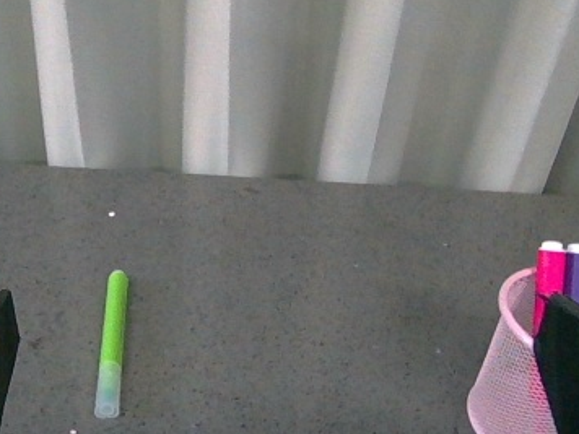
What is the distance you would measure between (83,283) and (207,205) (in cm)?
16.0

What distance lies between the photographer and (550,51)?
2.047ft

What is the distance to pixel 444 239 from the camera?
0.629 metres

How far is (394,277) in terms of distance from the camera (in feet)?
1.871

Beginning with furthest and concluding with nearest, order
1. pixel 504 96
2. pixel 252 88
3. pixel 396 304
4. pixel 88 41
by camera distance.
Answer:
pixel 504 96 → pixel 252 88 → pixel 88 41 → pixel 396 304

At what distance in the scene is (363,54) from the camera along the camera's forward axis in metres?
0.613

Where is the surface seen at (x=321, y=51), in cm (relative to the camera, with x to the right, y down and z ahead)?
(3.0, -16.3, 63.9)

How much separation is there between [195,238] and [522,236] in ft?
1.026

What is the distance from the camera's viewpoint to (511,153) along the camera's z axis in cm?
69.3

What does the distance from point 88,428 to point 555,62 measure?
516 mm

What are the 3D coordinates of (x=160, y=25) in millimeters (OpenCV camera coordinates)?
(-126, -188, 616)

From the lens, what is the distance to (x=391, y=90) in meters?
0.633

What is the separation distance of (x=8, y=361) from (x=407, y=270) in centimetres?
50.7

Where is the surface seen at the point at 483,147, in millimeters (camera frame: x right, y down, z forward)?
(203, -75, 711)

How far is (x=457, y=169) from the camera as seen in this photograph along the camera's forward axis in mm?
743

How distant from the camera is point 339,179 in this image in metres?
0.699

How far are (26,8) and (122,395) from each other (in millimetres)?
386

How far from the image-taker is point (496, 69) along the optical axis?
26.27 inches

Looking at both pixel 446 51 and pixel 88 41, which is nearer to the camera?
pixel 88 41

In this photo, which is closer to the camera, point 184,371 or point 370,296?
point 184,371

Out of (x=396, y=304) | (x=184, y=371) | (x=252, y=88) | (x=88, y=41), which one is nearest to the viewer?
(x=184, y=371)

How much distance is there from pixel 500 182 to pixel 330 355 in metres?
0.330

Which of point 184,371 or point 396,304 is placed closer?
point 184,371
